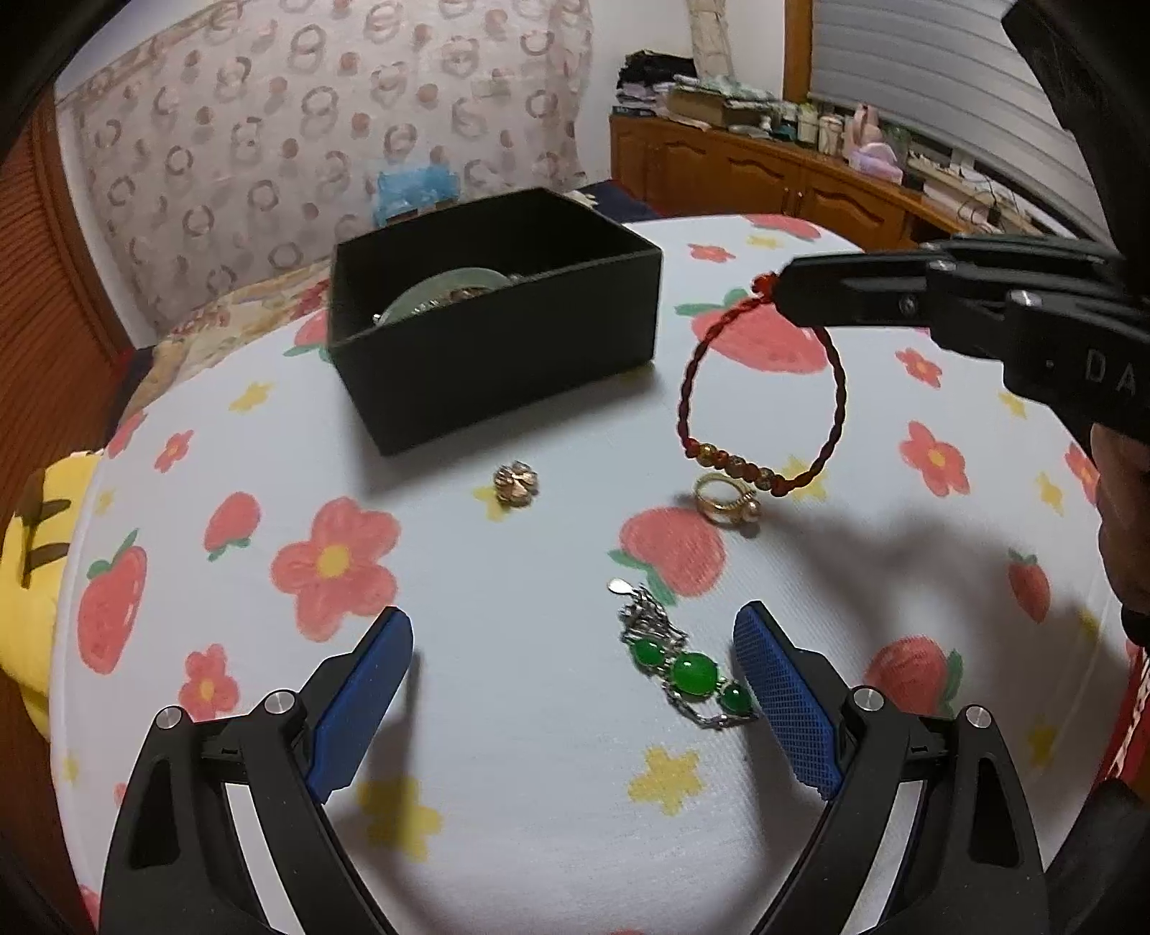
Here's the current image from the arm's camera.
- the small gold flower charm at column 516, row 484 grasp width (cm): 1.6
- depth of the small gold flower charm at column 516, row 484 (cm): 15.4
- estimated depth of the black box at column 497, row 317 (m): 0.144
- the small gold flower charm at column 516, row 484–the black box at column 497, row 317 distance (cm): 5.9
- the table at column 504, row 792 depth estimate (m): 0.098
